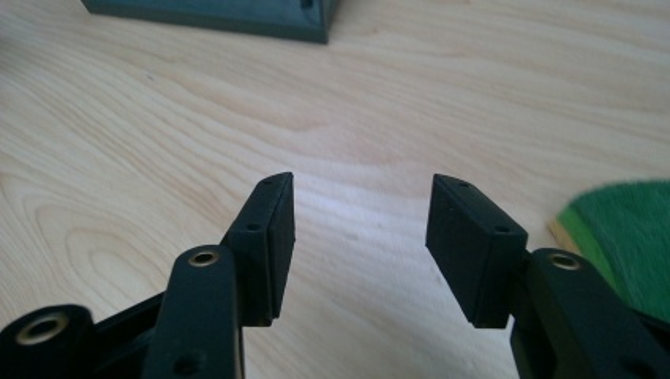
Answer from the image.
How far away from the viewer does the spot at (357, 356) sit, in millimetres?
Approximately 135 mm.
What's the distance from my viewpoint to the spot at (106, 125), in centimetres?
Approximately 22.1 cm.
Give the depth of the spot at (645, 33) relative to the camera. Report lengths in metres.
Approximately 0.220 m.
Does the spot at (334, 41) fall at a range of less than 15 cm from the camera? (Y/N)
N.
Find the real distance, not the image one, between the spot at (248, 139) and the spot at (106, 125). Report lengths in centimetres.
Approximately 10.0 cm.
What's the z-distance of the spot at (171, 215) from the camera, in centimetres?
Approximately 17.8 cm.
